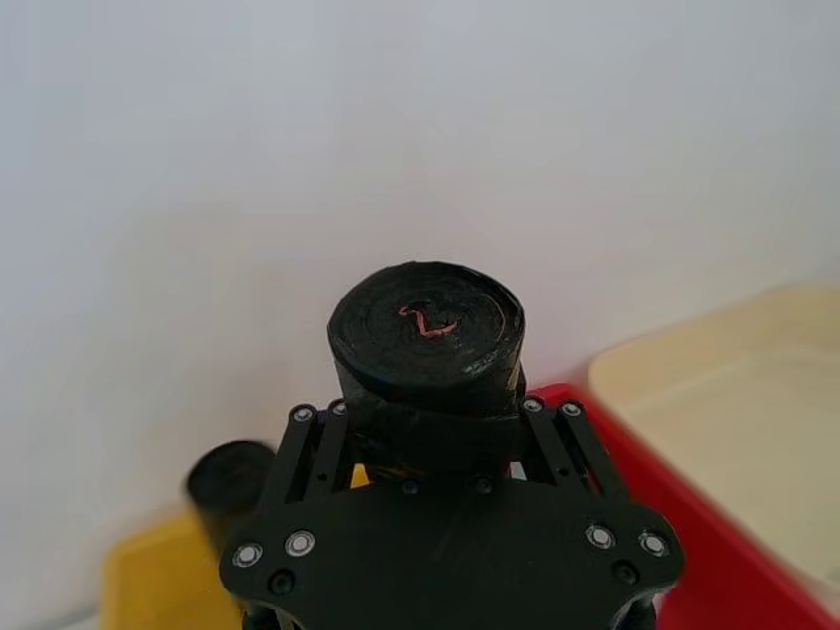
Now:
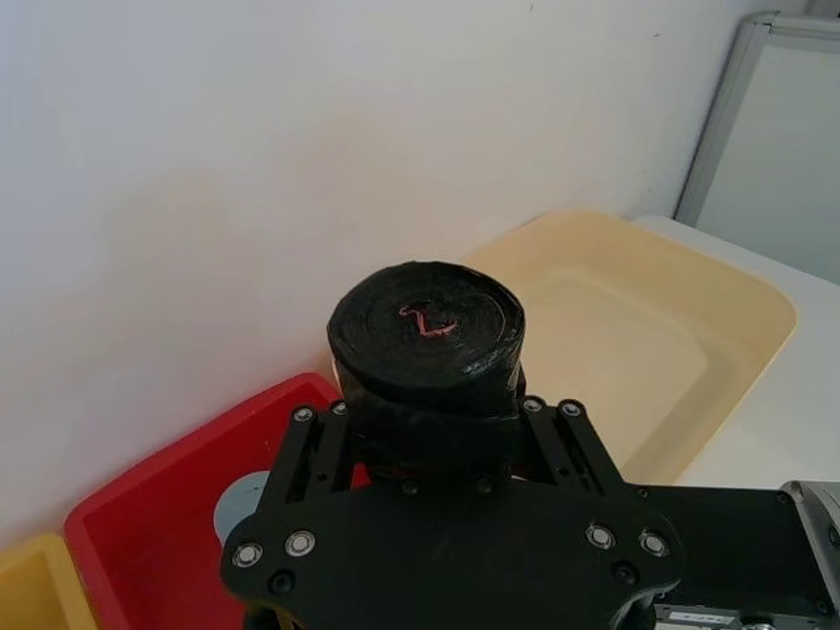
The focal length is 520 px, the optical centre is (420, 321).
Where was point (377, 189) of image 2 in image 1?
[660, 233]
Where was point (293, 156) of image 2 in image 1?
[611, 193]
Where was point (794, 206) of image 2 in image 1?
out of view
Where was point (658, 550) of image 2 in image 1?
on the gripper
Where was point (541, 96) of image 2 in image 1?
[814, 171]
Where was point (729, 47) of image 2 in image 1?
out of view
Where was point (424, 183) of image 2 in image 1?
[697, 234]
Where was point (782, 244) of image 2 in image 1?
out of view
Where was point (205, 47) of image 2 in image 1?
[582, 101]
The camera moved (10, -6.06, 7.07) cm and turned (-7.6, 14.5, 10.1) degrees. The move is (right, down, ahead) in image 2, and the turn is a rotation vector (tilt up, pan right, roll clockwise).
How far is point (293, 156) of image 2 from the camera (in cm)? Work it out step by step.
Same point in image 1: (611, 193)
Lens distortion: small
With the camera's turn undone = (611, 193) rotated by (7.6, -14.5, -10.1) degrees = (447, 106)
Disparity in x = 447 - 293 = 154 px
Pixels from centre = 447 - 420 = 27 px
Depth = (focal length * move right - pixels from centre * move ahead) / disparity = (520 * 10 - 27 * 7.07) / 154 = (5200 - 190.89) / 154 = 5009.11 / 154 = 32.5 cm
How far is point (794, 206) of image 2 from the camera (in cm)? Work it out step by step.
Same point in image 1: out of view, so can't triangulate
Depth: about 70.5 cm
